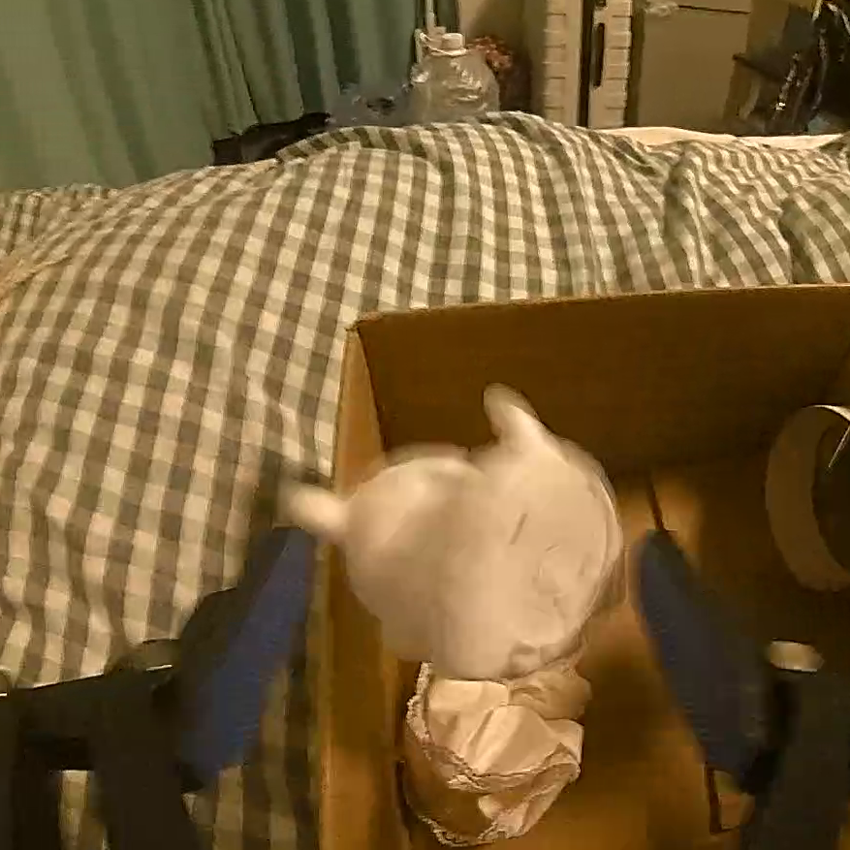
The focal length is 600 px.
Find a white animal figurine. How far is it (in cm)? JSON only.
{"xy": [483, 560], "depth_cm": 8.6}
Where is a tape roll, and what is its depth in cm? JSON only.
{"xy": [822, 564], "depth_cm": 20.9}
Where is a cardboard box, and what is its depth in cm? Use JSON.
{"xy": [676, 390], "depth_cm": 22.9}
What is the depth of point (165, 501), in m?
0.205
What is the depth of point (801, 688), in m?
0.062
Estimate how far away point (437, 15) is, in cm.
184.8
